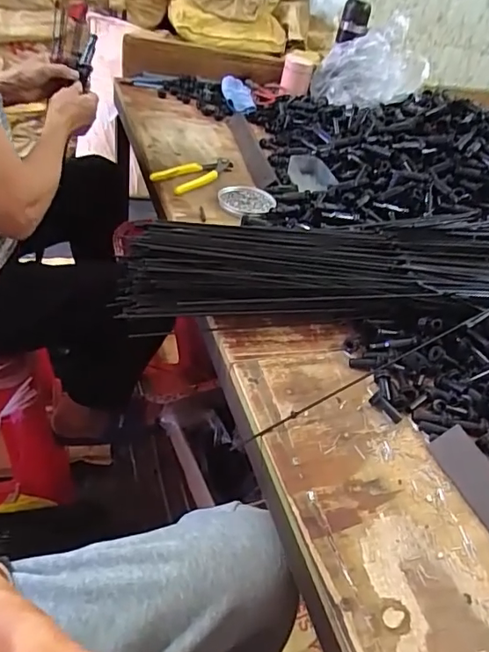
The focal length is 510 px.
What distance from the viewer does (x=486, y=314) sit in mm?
576

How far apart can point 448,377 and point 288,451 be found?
0.224m

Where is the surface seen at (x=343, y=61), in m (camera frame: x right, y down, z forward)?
(0.217, -0.573, 1.117)

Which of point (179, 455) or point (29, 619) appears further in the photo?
point (179, 455)

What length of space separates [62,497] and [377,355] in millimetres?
823

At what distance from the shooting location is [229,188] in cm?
84.8

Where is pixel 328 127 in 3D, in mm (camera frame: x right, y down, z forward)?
(170, -395, 1026)

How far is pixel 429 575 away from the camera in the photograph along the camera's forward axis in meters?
0.395

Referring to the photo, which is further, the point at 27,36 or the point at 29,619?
the point at 27,36

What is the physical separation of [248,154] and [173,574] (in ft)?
2.488

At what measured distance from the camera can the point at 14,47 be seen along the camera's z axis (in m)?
2.050

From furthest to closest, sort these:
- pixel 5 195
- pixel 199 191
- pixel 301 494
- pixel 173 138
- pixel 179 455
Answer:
pixel 179 455, pixel 173 138, pixel 199 191, pixel 5 195, pixel 301 494

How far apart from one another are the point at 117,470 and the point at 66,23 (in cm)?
168.5

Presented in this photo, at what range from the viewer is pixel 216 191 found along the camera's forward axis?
856mm

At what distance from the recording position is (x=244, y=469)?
108.4cm

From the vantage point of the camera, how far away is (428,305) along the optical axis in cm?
59.9

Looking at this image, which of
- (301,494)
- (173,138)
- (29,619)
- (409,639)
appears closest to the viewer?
(29,619)

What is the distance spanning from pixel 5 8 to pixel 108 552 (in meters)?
2.114

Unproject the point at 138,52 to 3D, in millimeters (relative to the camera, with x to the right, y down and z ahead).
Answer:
(-229, -598, 1155)

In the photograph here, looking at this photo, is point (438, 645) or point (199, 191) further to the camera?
point (199, 191)

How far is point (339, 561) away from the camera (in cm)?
39.1

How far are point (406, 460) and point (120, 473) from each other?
0.948 metres

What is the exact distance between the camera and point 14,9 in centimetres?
193.1
